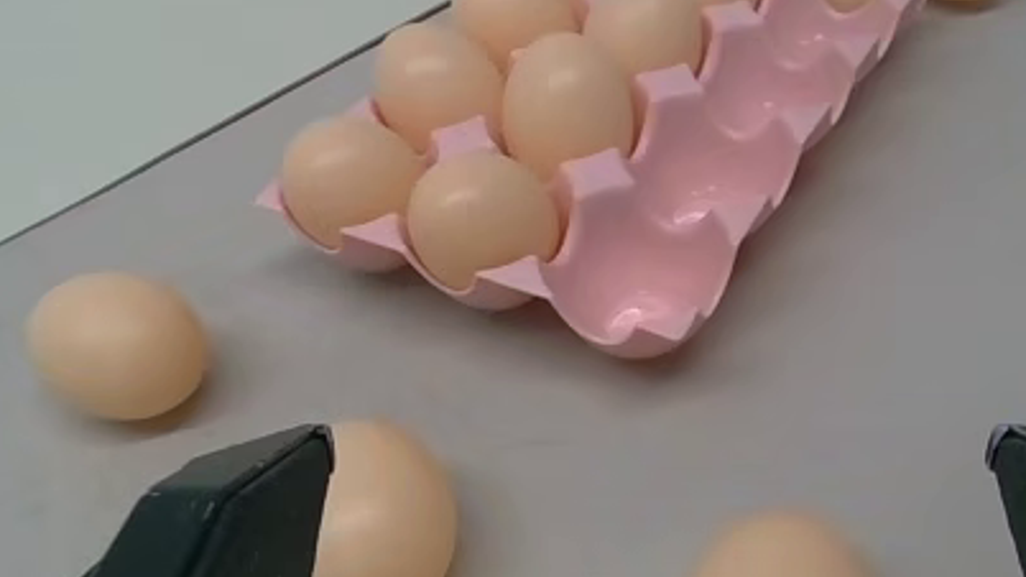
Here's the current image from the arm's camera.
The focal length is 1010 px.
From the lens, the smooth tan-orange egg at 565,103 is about 27.9 centimetres away.
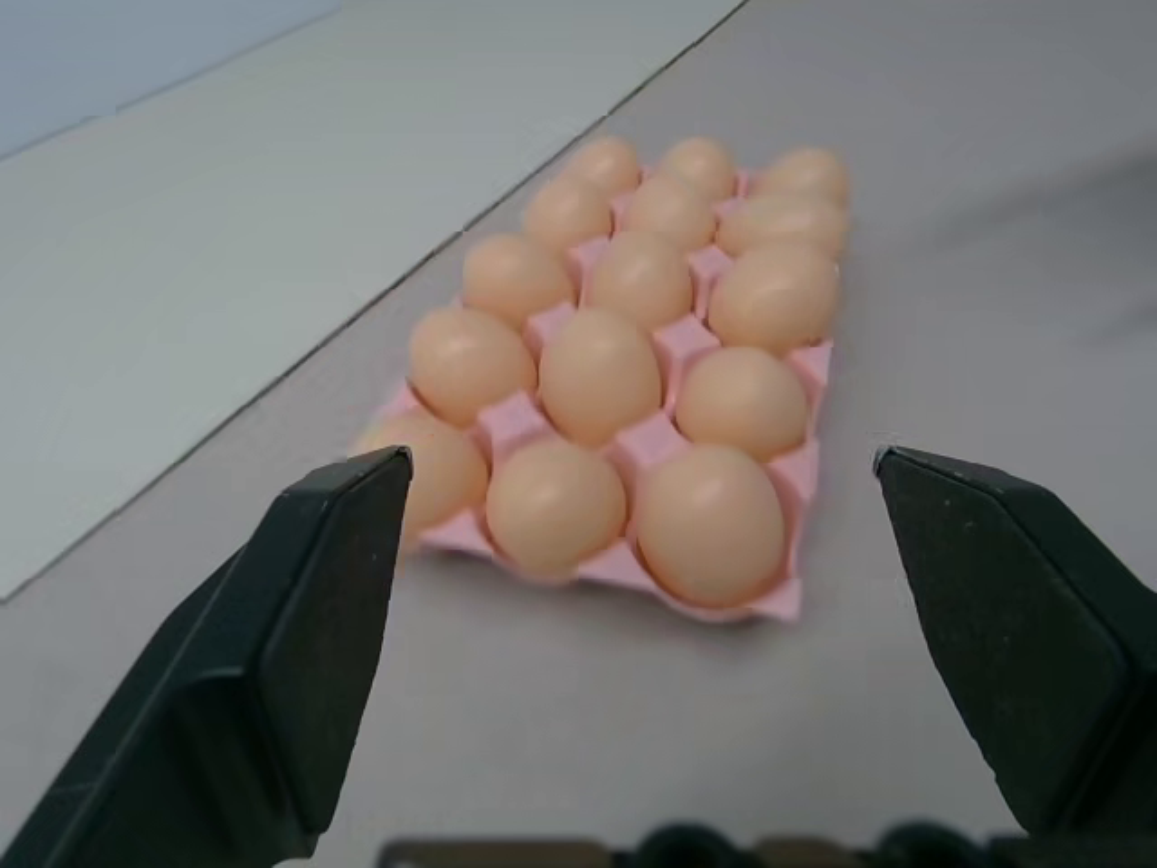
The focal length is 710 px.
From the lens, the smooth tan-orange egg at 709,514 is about 17.6 centimetres away.
